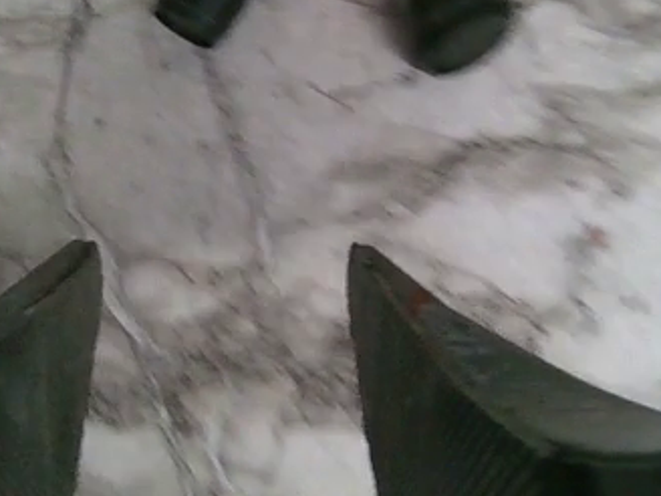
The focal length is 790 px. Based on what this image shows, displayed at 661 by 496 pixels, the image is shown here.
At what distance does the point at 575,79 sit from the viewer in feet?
0.899

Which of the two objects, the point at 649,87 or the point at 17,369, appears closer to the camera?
the point at 17,369

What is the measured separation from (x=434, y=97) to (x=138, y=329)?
12.1cm

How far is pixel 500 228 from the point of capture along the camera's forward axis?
0.848ft

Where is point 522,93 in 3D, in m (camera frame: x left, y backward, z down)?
(-0.064, -0.269, -0.052)

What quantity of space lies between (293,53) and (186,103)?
4.0 centimetres

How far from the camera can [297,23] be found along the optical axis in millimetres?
259

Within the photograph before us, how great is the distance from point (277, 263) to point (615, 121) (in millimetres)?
125

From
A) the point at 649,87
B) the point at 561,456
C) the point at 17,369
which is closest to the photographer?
the point at 561,456

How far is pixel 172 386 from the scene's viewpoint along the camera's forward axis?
0.230m

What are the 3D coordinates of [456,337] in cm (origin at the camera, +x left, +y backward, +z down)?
(-1.5, -10.2, 1.1)

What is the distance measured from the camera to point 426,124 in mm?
261

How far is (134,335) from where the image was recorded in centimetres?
23.1

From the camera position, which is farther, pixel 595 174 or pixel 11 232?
pixel 595 174

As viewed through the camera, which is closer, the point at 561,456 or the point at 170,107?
the point at 561,456

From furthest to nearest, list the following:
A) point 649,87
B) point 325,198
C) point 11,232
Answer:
1. point 649,87
2. point 325,198
3. point 11,232

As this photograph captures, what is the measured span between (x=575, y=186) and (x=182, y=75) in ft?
0.434

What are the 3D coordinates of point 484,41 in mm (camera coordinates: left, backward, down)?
(-47, -245, -64)

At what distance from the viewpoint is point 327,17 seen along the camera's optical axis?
26.2 cm

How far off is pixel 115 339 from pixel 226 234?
45mm

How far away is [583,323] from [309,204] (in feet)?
0.302

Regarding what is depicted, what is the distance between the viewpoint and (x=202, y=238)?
0.240 m

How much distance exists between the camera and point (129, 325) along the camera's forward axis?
23.1 cm
